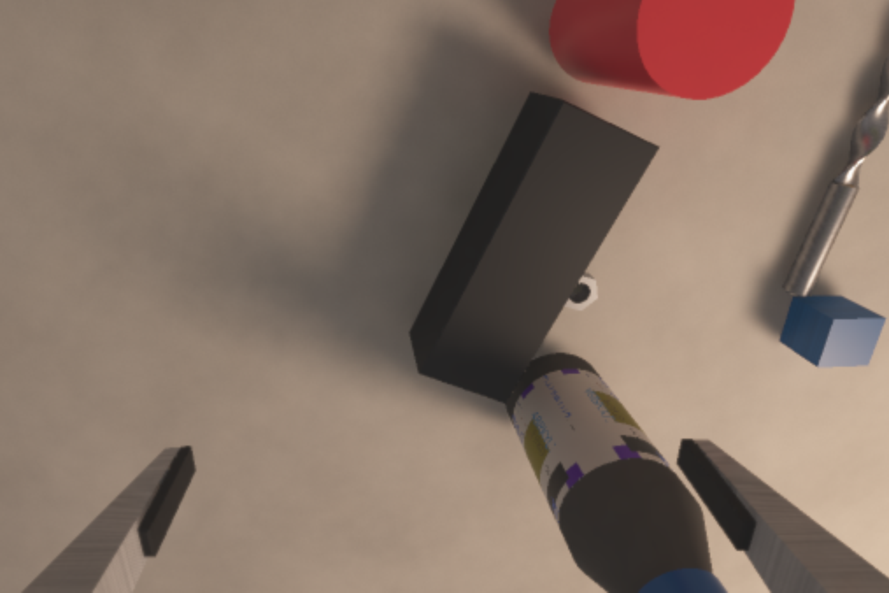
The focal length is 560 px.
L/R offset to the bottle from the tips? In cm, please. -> Roughly 6.8 centimeters to the right for the bottle.
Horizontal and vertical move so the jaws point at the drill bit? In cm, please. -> Correction is 18.9 centimeters to the right and 3.1 centimeters up.
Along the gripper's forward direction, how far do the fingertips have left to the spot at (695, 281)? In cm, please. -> About 15.0 centimeters along the axis.
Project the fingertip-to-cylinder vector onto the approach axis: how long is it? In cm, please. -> It's 7.2 centimeters.
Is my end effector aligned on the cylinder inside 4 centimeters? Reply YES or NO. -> NO.
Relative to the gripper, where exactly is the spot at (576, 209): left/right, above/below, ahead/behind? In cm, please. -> Move 5.9 centimeters to the right, 2.7 centimeters up and 10.5 centimeters forward.
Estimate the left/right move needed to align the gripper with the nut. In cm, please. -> Around 8.1 centimeters to the right.
